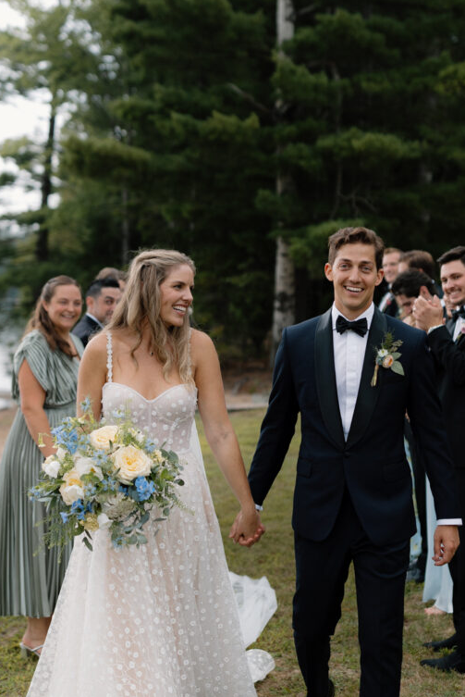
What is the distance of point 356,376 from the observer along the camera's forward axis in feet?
10.8

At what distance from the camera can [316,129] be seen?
15.9 metres

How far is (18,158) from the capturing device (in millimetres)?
25023

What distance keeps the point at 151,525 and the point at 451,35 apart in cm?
1728

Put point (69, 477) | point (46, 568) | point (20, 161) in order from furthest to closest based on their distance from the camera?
point (20, 161), point (46, 568), point (69, 477)

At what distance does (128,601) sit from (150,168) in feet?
47.1

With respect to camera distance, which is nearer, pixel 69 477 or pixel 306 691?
pixel 69 477

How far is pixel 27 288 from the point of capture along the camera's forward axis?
2412 cm

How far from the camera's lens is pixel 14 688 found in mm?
4390

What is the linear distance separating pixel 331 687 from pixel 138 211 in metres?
20.3

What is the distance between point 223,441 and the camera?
3.56m

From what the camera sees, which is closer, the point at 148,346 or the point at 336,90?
the point at 148,346

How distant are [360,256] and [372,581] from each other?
1.30 meters

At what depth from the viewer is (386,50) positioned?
16.0 meters

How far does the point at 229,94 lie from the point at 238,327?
599cm

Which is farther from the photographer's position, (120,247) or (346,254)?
(120,247)

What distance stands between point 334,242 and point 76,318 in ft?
6.86

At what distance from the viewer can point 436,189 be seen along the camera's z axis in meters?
16.3

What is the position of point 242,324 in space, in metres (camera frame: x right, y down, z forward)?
(0.26, -0.62, 20.34)

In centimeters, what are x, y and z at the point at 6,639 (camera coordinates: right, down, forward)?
(-146, 187, 518)

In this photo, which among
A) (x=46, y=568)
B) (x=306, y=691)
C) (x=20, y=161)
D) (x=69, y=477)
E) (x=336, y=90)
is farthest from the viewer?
(x=20, y=161)

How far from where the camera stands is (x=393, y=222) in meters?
16.2

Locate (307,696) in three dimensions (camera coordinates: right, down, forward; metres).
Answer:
(0.34, 1.57, 3.58)
